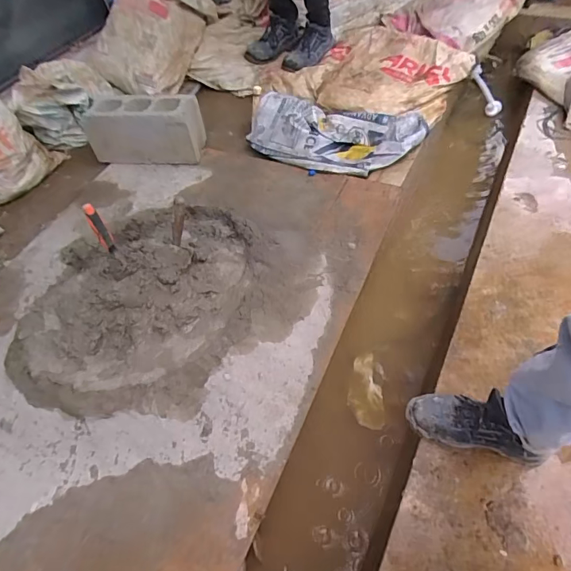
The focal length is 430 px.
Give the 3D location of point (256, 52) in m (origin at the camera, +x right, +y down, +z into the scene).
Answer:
(-0.121, -0.975, 1.780)

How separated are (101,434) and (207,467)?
0.25 meters

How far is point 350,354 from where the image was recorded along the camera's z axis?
4.361 ft

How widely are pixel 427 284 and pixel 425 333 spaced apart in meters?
0.17

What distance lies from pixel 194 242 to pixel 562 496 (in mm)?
1042

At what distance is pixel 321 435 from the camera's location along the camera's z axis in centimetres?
111.1

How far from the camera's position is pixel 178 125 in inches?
54.45

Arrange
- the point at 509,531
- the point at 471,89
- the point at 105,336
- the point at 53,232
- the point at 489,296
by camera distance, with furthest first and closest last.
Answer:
the point at 471,89, the point at 53,232, the point at 489,296, the point at 105,336, the point at 509,531

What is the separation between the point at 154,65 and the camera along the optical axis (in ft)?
5.50

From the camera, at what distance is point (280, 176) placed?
1.41 m

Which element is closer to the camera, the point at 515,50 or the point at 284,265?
the point at 284,265

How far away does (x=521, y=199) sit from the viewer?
1346 mm

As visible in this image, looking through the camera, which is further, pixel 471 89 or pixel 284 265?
pixel 471 89

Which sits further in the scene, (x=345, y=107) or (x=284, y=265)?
(x=345, y=107)

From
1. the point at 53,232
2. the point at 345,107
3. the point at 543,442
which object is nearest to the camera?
the point at 543,442

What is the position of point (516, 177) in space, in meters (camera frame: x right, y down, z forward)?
(0.763, -0.357, 1.403)

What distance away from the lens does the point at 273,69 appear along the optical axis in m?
1.73

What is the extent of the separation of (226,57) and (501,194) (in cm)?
122.4

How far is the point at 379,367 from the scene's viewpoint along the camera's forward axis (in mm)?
1202

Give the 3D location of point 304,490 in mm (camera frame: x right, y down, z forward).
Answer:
(46, 492, 1021)

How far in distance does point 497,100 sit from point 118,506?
80.72 inches

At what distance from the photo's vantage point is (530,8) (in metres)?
2.00

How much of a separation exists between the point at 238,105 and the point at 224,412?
1.29 metres
